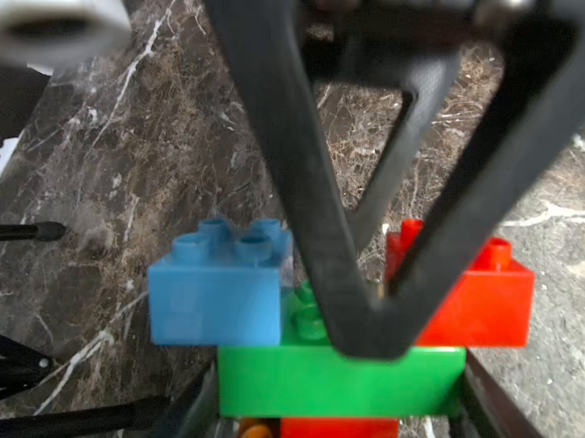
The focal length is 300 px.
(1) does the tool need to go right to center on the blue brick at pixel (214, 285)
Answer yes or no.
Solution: No.
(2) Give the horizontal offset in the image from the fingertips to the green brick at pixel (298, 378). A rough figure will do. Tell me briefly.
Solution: From here, 9 millimeters left.
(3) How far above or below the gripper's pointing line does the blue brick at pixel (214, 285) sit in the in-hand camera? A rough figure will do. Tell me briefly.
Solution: Around 36 millimeters up, I think.
